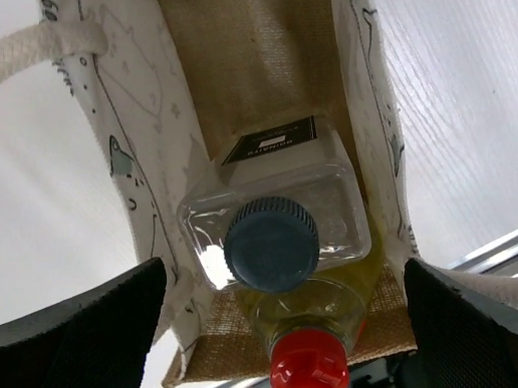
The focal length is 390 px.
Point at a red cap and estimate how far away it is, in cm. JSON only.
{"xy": [309, 373], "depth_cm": 13.6}
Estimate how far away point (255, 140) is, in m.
0.230
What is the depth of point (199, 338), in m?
0.209
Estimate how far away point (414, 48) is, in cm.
28.0
